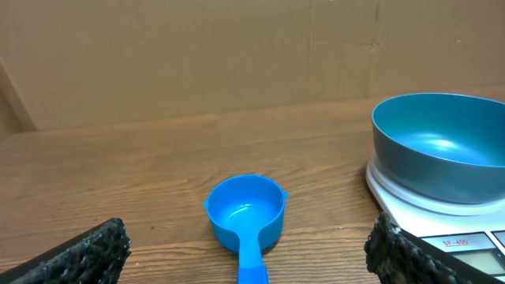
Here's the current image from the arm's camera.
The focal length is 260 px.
Question: Robot, is the small blue scoop under 40 cm from your finger tips? Return a boolean.
Answer: true

Question: Robot, is the scale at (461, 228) under 56 cm from your finger tips? Return a boolean.
Answer: true

